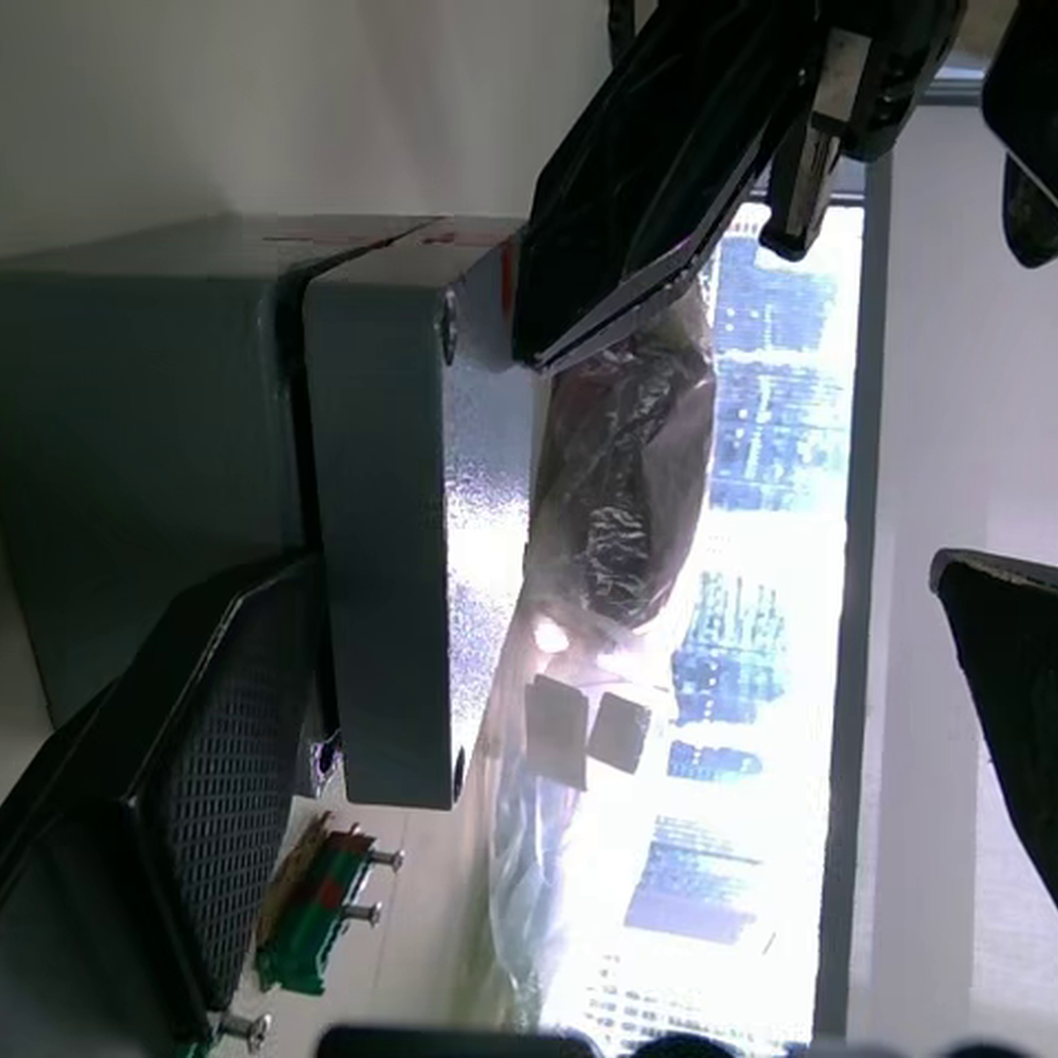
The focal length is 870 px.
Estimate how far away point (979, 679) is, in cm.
9.1
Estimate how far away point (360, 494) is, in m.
0.094
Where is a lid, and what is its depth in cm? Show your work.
Position in the image: (662, 155)
Edge pixels: (579, 124), (728, 222)
Size in pixels = √((728 − 579)² + (222 − 124)²) = 178 px
True size ≈ 2.5 cm
Depth = focal length × true size / size in pixels = 870 × 2.5 / 178 = 12.2 cm
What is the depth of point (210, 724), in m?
0.067
